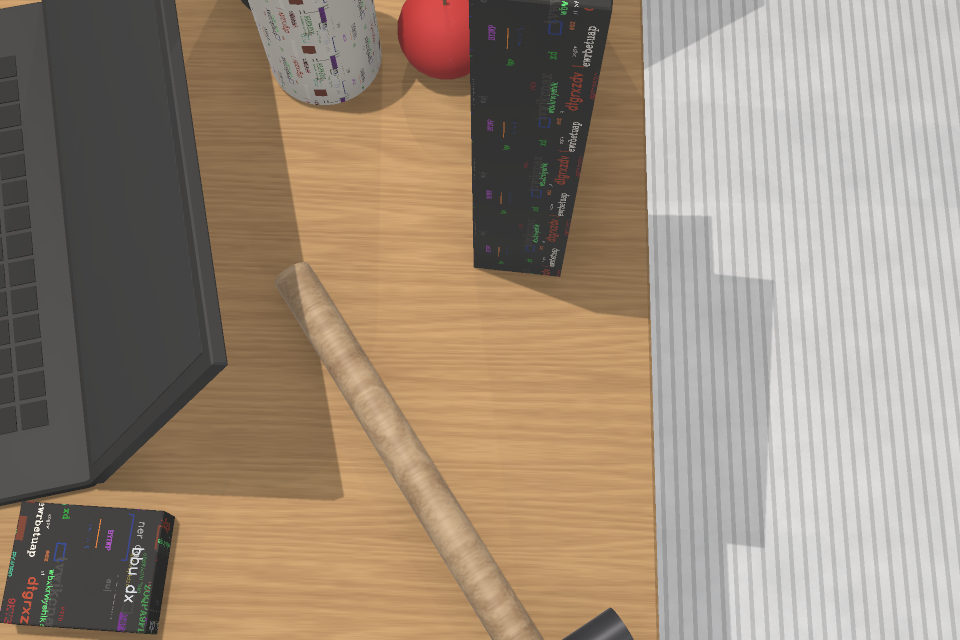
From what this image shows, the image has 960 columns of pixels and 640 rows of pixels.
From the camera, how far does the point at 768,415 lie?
1340 mm

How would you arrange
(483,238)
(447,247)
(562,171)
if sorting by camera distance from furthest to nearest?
(447,247) > (483,238) > (562,171)

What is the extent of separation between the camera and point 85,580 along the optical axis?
632mm

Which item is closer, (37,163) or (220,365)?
(220,365)

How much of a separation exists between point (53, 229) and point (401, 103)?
0.798ft

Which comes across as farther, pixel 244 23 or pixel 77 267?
pixel 244 23

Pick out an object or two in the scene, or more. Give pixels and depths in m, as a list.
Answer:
- box (88, 568): 0.634 m

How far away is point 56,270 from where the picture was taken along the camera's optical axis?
705 mm

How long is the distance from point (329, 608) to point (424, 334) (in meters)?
0.178

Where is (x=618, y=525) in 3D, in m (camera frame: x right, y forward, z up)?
(0.084, 0.666, -0.124)

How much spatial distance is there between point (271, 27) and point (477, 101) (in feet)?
0.711

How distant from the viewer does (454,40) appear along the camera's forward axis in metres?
0.711

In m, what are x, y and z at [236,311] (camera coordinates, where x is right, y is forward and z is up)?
(-0.157, 0.709, 0.005)

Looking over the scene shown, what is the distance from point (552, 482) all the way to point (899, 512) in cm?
78.4

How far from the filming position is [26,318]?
69.4 cm

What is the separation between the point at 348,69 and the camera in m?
0.717

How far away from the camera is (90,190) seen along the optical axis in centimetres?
66.3

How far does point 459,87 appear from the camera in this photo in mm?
760
